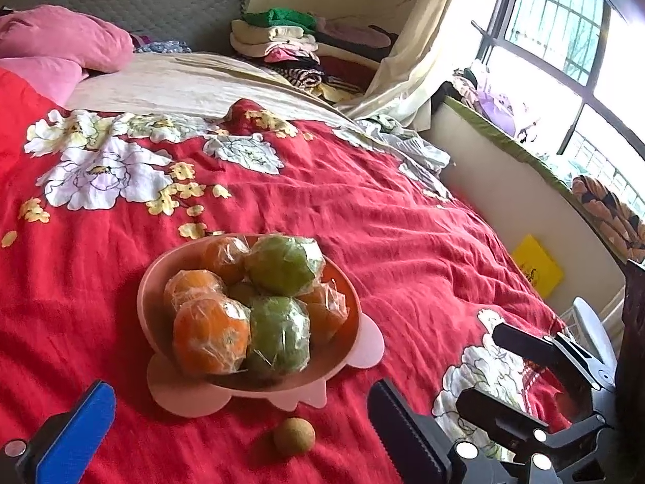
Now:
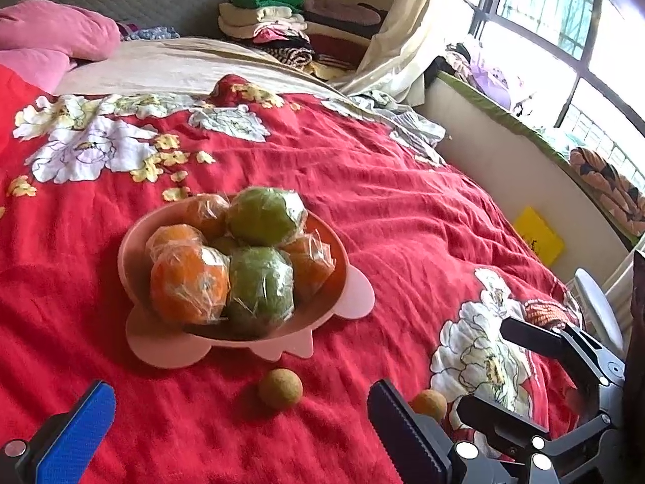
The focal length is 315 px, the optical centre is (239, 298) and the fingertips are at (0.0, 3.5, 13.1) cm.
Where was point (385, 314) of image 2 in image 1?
[393, 362]
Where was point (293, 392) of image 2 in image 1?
[307, 441]
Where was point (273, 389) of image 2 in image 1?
[289, 438]
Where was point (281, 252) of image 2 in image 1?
[299, 302]
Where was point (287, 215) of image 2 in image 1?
[307, 267]
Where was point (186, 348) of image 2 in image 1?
[206, 397]
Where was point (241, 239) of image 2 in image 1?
[260, 287]
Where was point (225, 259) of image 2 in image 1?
[247, 311]
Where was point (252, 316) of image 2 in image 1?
[271, 368]
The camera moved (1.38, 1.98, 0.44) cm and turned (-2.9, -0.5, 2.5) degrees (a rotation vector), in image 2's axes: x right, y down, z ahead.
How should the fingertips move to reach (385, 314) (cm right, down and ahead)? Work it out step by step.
Match in image 1: (393, 362)
Lens distortion: too large to triangulate
Depth by eye: about 20.1 cm
Right of the camera: about 10.1 cm
Down from the camera: about 1.1 cm
From the fingertips = (right, down, depth) - fingertips = (10.1, 1.1, 20.1) - (0.0, 3.5, 13.1) = (10.1, -2.4, 7.0) cm
Between the fingers? no
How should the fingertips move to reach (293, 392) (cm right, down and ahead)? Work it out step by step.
Match in image 1: (307, 441)
Lens distortion: too large to triangulate
Depth by eye: about 15.4 cm
Right of the camera: about 2.8 cm
Down from the camera: about 4.8 cm
From the fingertips = (right, down, depth) - fingertips = (2.8, 4.8, 15.4) - (0.0, 3.5, 13.1) = (2.8, 1.3, 2.3) cm
Between the fingers? no
